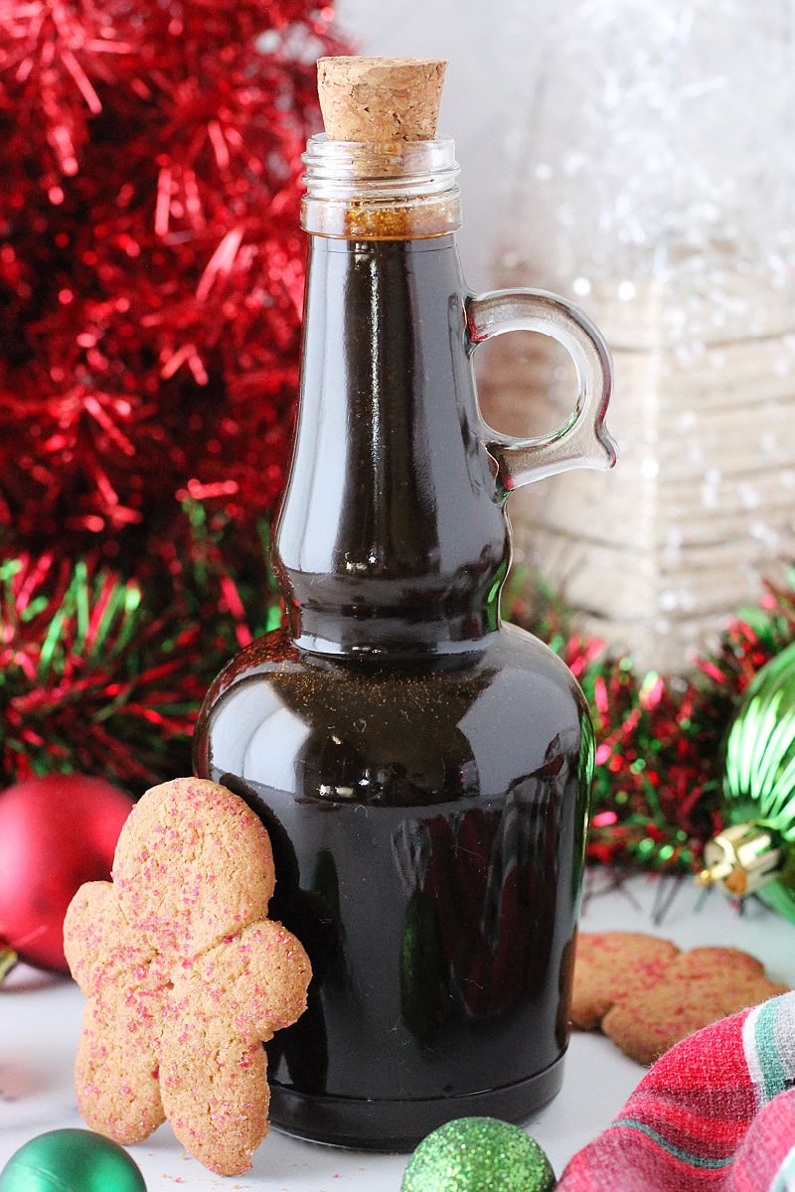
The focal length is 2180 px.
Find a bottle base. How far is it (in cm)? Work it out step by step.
Location: (401, 1113)
Endpoints: (273, 1124), (555, 1096)
Apparent size = √((555 − 273)² + (1124 − 1096)²) = 283 px
True size ≈ 5.4 cm
Depth = focal length × true size / apparent size = 2180 × 5.4 / 283 = 41.6 cm
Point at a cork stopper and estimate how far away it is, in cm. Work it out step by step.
Location: (381, 97)
Endpoints: (320, 97), (440, 97)
Apparent size = 440 − 320 = 120 px
True size ≈ 2.2 cm
Depth = focal length × true size / apparent size = 2180 × 2.2 / 120 = 40.0 cm
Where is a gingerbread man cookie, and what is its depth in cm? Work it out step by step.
Location: (183, 975)
Endpoints: (179, 1139), (190, 779)
Apparent size = √((190 − 179)² + (1139 − 779)²) = 360 px
True size ≈ 6.8 cm
Depth = focal length × true size / apparent size = 2180 × 6.8 / 360 = 41.2 cm
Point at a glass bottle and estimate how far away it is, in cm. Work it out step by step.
Location: (408, 685)
Endpoints: (401, 142), (423, 1136)
Apparent size = √((423 − 401)² + (1136 − 142)²) = 994 px
True size ≈ 18.8 cm
Depth = focal length × true size / apparent size = 2180 × 18.8 / 994 = 41.2 cm
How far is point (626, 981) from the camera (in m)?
0.480
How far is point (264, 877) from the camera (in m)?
0.408
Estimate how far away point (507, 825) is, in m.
0.410
